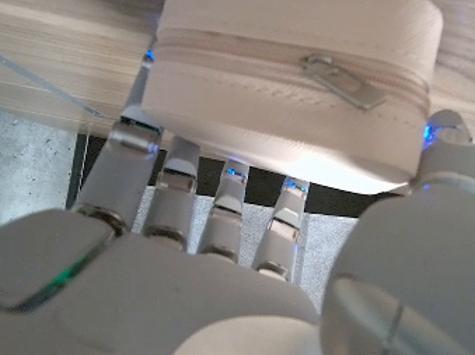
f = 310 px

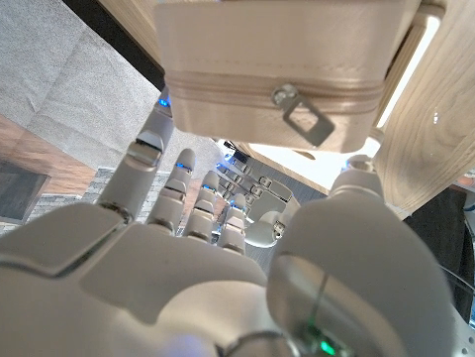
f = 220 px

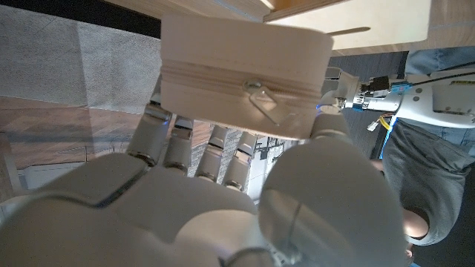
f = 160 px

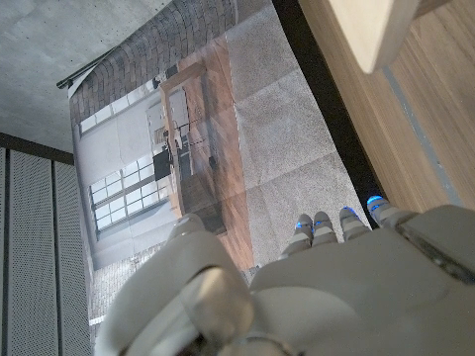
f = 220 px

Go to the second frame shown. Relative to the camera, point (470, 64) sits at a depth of 186 millimeters.
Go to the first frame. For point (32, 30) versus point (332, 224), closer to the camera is point (32, 30).
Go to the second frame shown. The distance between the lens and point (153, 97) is 627 millimeters.
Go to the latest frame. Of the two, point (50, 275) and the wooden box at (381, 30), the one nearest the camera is the wooden box at (381, 30).
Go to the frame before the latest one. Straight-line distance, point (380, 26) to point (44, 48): 638 millimeters.
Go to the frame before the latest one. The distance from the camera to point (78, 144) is 455 millimeters.
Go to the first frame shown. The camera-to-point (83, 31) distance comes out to 169 millimeters.
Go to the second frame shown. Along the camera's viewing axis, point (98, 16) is 496 millimeters out.
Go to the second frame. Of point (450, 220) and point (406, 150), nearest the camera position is point (406, 150).
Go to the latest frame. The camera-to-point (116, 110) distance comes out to 810 millimeters.
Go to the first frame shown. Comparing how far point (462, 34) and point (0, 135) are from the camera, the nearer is point (462, 34).
